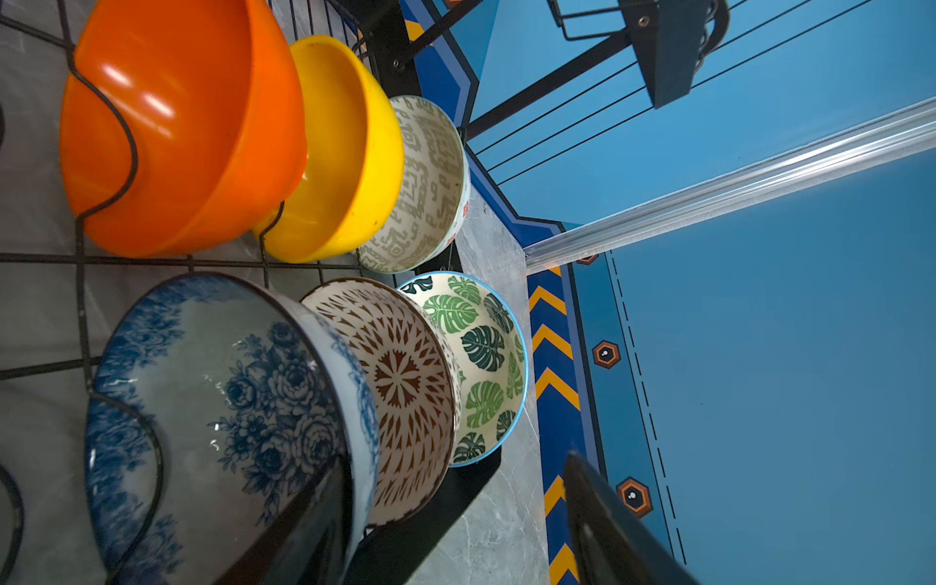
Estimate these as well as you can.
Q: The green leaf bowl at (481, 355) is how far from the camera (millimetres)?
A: 262 millimetres.
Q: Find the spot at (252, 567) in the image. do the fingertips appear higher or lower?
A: Higher.
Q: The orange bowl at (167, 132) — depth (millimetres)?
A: 151 millimetres.
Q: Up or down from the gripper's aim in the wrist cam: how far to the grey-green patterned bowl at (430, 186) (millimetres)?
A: Up by 34 millimetres.
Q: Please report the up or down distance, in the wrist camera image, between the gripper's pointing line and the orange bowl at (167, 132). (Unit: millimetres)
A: Up by 80 millimetres.
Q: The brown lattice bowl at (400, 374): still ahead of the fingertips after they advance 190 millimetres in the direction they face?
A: No.
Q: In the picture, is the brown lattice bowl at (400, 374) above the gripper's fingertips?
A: Yes.
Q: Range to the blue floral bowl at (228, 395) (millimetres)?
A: 148 millimetres.
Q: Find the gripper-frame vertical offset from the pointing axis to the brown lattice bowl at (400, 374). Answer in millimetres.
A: Down by 48 millimetres.
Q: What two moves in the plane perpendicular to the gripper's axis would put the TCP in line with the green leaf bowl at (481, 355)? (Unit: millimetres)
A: Right by 17 millimetres, down by 75 millimetres.
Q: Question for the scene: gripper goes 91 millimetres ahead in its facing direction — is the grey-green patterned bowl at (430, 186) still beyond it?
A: Yes.
